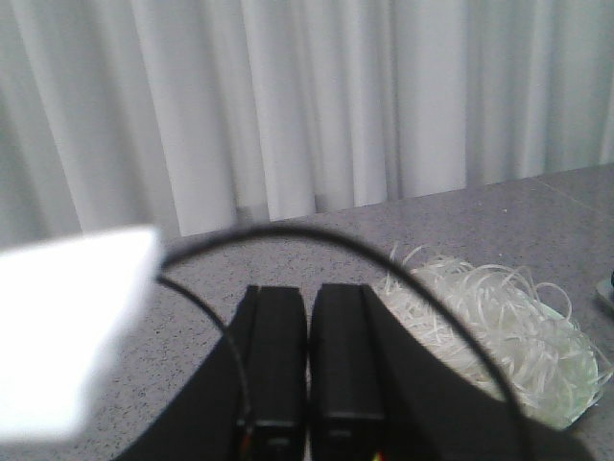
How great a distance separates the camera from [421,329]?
1.080ft

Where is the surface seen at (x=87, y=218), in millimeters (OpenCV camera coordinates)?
(-310, 13, 667)

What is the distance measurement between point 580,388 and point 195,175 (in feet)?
1.672

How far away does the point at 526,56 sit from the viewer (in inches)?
26.40

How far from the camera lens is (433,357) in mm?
81

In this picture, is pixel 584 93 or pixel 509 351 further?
pixel 584 93

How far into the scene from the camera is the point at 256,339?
91 mm

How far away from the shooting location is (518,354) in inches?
11.79

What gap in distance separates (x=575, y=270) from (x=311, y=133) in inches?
15.15

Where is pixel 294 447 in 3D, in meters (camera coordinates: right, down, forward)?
(-0.002, 0.036, 0.072)

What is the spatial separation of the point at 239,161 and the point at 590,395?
524 millimetres

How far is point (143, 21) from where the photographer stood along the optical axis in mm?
571

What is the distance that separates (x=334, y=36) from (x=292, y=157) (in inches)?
6.80

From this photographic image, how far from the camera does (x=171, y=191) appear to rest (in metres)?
0.694

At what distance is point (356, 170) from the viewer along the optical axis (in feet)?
2.274

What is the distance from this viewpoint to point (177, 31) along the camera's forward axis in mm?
596

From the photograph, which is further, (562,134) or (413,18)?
(562,134)

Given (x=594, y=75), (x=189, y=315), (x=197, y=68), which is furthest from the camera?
(x=594, y=75)

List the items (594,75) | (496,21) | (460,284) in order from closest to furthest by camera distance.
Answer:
(460,284) → (496,21) → (594,75)

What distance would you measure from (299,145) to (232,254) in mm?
187

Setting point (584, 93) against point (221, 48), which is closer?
point (221, 48)

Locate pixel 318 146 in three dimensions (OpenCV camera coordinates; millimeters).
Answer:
(17, -95, 710)

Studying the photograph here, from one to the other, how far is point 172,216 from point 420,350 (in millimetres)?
671
